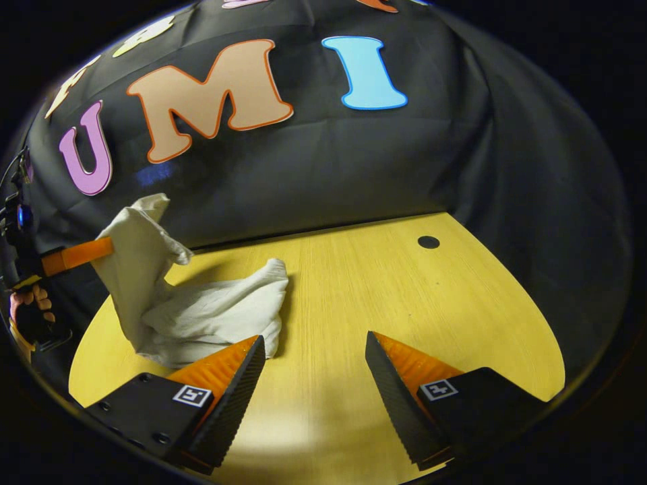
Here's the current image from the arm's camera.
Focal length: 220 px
Q: Distance of the wooden table @ column 392, row 290 from camera < 0.2 meters?
A: nope
Q: Checking: how far is the spot at pixel column 375, row 385 from my camera right now? Reply in plain English.
A: Estimated at 0.229 meters.
Q: From the camera's point of view, is the spot at pixel column 380, row 382 or the spot at pixel column 313, row 155 farther away? Reply in plain English.
A: Looks like the spot at pixel column 313, row 155.
Q: How far does the spot at pixel column 339, row 307 lie from the point of view of this shot? Reply in plain English.
A: That's 0.370 meters.
Q: which one is more distant the spot at pixel column 336, row 210 or the spot at pixel column 470, row 249
Reply in plain English.
A: Looks like the spot at pixel column 336, row 210.
